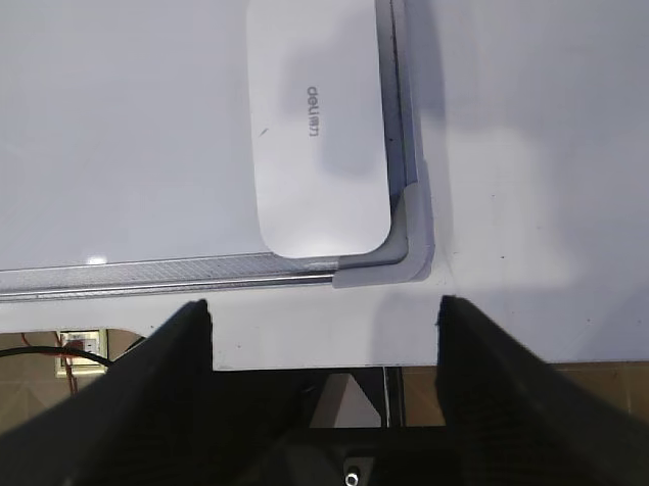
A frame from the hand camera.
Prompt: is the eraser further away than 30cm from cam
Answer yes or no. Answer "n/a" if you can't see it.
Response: No.

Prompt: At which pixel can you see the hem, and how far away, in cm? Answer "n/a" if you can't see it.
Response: n/a

